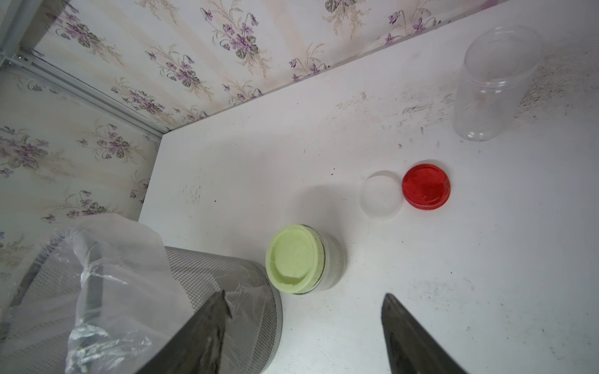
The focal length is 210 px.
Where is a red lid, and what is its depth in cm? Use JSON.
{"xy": [425, 184], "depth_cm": 31.0}
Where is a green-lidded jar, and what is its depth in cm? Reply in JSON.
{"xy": [304, 255], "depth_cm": 26.5}
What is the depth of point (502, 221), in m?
0.265
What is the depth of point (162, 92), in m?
0.652
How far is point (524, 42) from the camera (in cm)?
21.1
